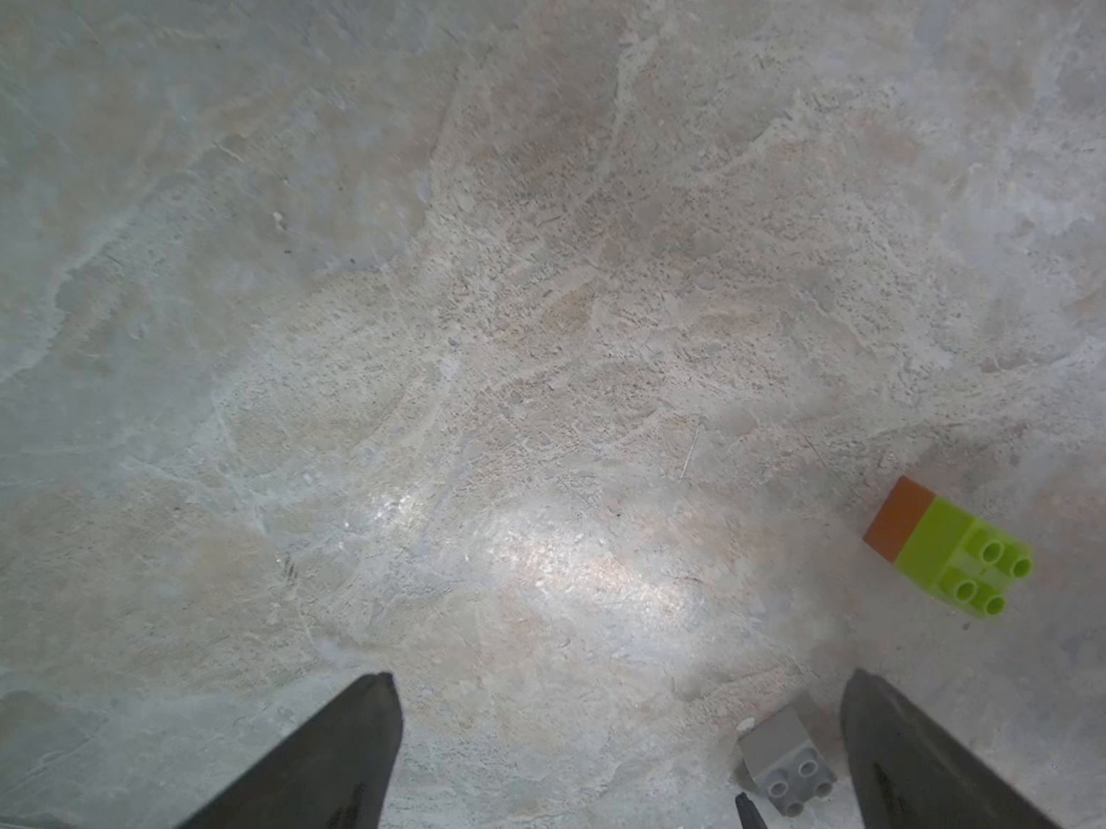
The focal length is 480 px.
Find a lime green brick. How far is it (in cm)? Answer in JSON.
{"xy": [959, 558], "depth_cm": 17.8}
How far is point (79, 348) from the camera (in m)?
0.147
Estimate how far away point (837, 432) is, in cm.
19.1
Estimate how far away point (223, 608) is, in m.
0.175
